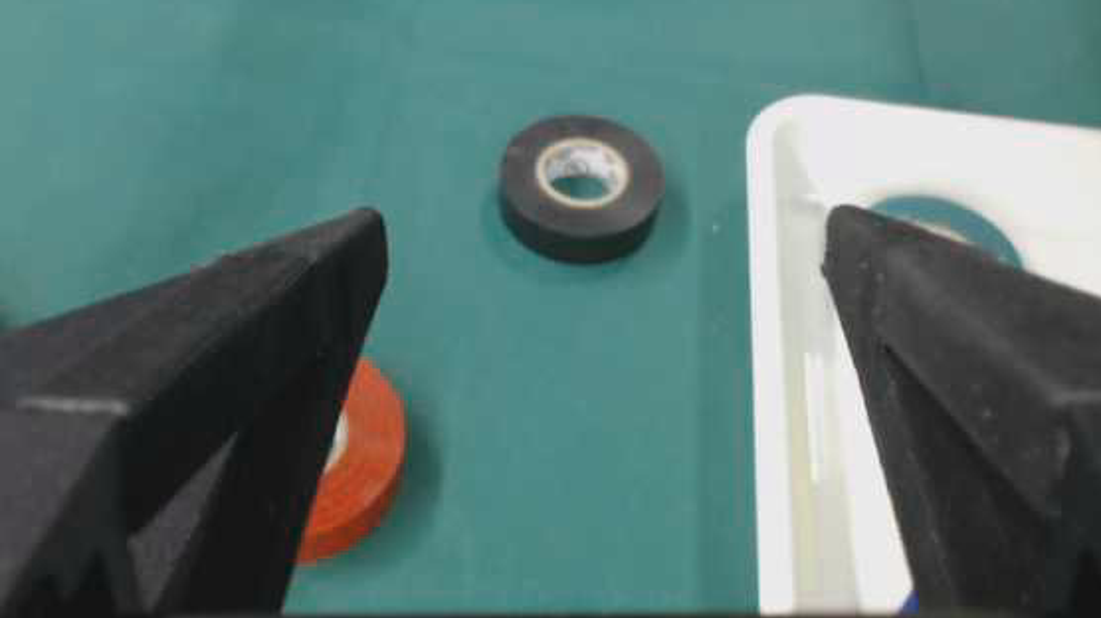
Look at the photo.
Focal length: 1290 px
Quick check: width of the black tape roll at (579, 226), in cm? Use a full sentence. The width across the black tape roll at (579, 226) works out to 6.3 centimeters.
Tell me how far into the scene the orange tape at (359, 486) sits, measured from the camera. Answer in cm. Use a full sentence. Seen from the camera, the orange tape at (359, 486) lies at a depth of 40.3 centimeters.
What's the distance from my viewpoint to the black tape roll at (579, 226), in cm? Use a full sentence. Looking through the camera, the black tape roll at (579, 226) is about 48.6 centimeters away.
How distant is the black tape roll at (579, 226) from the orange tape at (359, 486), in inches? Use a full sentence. The black tape roll at (579, 226) lies at a distance from the orange tape at (359, 486) of about 5.2 inches.
